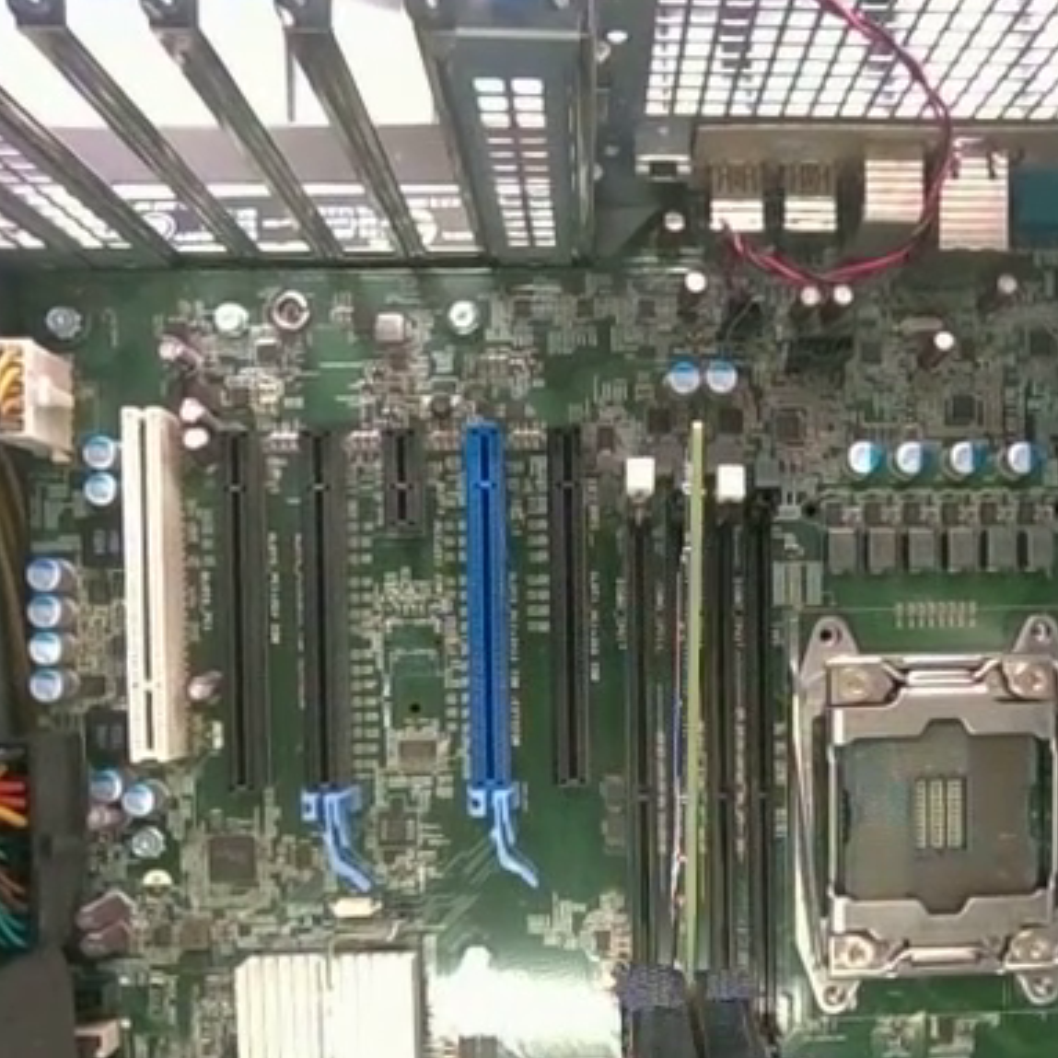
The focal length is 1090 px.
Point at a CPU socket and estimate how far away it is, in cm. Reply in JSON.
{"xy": [935, 761], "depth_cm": 28.2}
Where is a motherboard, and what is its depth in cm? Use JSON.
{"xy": [523, 636], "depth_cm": 28.0}
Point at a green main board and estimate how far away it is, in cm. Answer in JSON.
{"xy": [573, 346], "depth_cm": 27.9}
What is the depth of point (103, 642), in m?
0.274
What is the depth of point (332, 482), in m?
0.270
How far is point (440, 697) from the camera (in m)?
0.279
